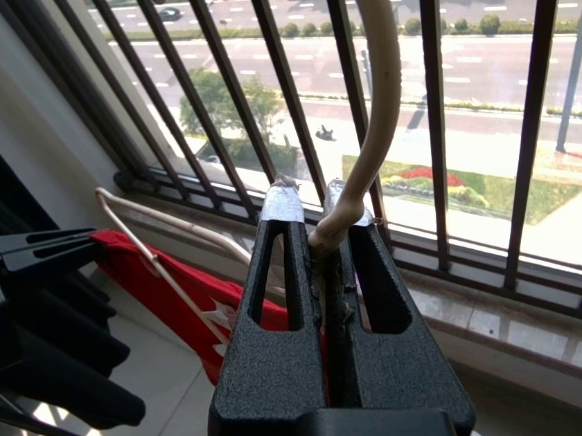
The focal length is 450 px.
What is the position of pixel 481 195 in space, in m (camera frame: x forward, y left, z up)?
(0.804, -0.339, 0.040)

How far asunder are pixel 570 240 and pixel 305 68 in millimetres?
547

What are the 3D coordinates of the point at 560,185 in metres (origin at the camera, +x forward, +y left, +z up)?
(0.702, -0.416, 0.050)

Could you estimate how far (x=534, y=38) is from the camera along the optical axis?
1.738 feet

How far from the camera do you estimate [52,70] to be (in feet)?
3.69

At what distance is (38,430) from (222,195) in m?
0.79

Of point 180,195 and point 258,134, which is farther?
point 180,195

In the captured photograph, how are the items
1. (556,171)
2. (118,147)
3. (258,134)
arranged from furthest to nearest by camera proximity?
(118,147)
(258,134)
(556,171)

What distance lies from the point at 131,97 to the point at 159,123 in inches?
4.16

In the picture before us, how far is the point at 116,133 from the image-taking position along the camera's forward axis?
128.5 cm

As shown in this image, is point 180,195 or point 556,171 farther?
point 180,195

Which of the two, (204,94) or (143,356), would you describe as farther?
(143,356)

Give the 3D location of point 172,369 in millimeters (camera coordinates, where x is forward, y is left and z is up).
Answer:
(1422, 377, -482)

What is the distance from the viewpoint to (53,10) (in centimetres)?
100.9

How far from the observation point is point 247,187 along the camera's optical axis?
4.006ft

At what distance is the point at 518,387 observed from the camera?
1010 millimetres

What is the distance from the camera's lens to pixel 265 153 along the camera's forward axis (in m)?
1.02

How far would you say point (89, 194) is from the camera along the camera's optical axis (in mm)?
1415

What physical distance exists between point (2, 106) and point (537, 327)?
133.2 centimetres

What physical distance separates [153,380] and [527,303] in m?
1.10

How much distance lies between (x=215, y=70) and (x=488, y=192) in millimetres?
579

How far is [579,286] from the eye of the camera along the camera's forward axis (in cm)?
81.3

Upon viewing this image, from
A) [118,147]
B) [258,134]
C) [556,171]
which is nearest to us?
[556,171]
